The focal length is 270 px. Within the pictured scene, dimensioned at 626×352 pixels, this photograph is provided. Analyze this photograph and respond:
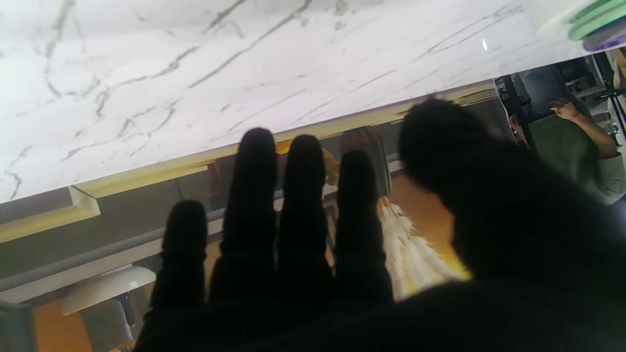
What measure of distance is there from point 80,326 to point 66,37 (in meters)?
0.544

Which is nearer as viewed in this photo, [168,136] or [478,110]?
[168,136]

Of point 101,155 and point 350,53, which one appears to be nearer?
point 350,53

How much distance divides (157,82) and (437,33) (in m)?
0.211

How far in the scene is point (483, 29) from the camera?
225 millimetres

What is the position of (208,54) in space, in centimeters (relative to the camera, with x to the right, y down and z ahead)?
(-5.5, -7.0, 15.2)

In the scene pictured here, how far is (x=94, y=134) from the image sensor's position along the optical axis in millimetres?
207

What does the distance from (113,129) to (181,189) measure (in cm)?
35.9

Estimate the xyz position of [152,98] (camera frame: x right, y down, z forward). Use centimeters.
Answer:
(-10.4, -5.3, 18.2)

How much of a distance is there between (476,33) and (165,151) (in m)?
0.329

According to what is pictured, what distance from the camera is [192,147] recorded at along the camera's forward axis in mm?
313

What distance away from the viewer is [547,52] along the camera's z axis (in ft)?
1.154

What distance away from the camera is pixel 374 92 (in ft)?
1.022

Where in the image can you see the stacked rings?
(594,21)

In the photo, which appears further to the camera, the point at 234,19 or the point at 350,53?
the point at 350,53

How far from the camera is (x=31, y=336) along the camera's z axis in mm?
426

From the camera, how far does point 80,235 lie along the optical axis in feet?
1.558

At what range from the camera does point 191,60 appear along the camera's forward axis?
154 millimetres
